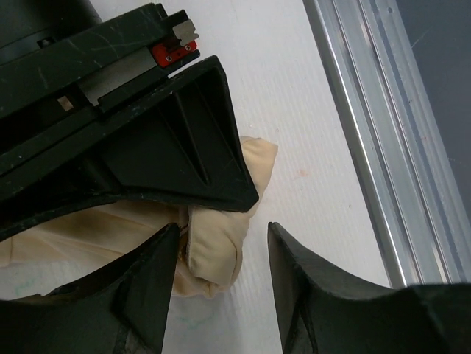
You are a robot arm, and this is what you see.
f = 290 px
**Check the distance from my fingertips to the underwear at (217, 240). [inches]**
0.4 inches

